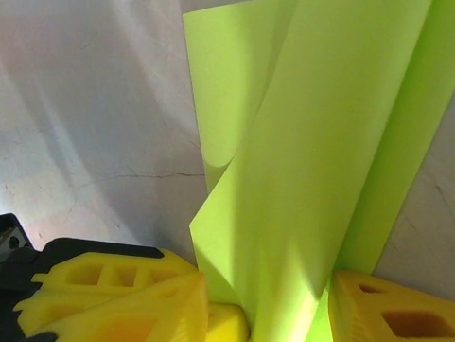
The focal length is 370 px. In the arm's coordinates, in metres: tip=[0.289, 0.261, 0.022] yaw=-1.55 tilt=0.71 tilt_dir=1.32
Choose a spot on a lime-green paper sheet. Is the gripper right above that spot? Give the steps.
Lime-green paper sheet: pixel (323, 83)
Going straight down, the gripper lands at: (273, 287)
Offset right in the image ≈ 0.012 m
Offset up in the image ≈ 0.051 m
Image right, in the arm's axes = (cos(yaw), sin(yaw)) = (cos(-1.55), sin(-1.55)) = (0.021, -1.000)
Image up, in the arm's axes = (-sin(yaw), cos(yaw)) = (1.000, 0.021)
Move = offset right * image right + offset up * image up = 0.012 * (0.021, -1.000) + 0.051 * (1.000, 0.021) = (0.051, -0.011) m
Target = tip + move = (0.289, 0.261) + (0.051, -0.011) = (0.340, 0.250) m
Length of the move = sqrt(0.051^2 + (-0.011)^2) = 0.052 m
Lined up (within 0.02 m)? 0.052 >= 0.02, so no
